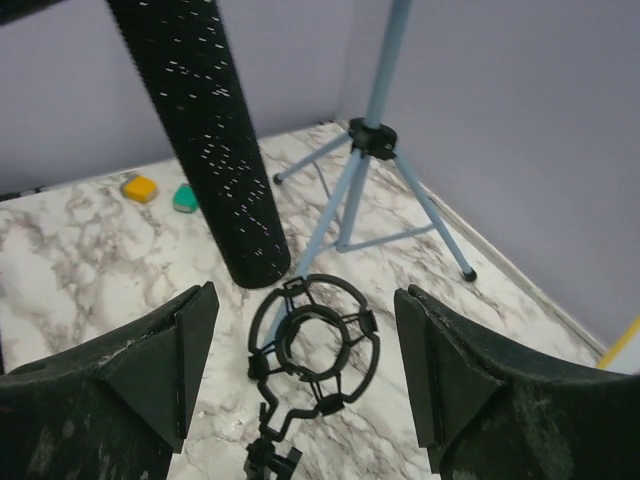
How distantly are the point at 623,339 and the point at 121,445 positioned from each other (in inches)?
17.72

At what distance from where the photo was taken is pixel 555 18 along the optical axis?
0.513 m

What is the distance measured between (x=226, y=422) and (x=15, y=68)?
58.8 centimetres

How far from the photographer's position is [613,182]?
520 mm

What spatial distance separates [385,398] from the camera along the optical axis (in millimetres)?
498

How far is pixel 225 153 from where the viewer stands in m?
0.170

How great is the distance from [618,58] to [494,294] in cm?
36.0

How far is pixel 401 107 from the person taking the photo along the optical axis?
0.800 metres

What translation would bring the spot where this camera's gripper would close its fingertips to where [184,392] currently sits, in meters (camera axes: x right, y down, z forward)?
(-0.035, 0.025, -0.033)

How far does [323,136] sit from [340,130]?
0.053 meters

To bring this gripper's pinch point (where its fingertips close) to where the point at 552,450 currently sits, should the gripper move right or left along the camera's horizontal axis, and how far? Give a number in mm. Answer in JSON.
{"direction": "right", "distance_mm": 39}

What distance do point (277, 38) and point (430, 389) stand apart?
2.643 ft

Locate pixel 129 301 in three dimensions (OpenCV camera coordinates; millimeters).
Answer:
(-270, 82, 543)

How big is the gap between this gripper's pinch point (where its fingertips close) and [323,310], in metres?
0.130

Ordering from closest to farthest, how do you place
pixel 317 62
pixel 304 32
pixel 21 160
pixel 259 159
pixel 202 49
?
1. pixel 202 49
2. pixel 259 159
3. pixel 21 160
4. pixel 304 32
5. pixel 317 62

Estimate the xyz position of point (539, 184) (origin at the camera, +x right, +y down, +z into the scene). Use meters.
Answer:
(0.339, -0.092, 0.609)

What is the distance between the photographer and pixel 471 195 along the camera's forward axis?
72.9 cm

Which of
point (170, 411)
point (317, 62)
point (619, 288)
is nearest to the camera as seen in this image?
point (170, 411)

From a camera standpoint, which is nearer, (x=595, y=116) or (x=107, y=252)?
(x=595, y=116)

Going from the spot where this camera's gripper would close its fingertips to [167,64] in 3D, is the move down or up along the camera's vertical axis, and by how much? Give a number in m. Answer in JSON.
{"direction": "up", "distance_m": 0.086}

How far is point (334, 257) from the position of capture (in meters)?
0.648

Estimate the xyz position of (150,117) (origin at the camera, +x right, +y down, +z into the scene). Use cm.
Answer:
(-32.4, -23.5, 73.0)

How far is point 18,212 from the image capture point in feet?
2.051

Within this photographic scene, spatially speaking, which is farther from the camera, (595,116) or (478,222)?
(478,222)

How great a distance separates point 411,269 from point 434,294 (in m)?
0.057

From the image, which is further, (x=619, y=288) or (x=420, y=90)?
(x=420, y=90)

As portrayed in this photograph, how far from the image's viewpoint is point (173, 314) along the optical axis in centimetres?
11.1
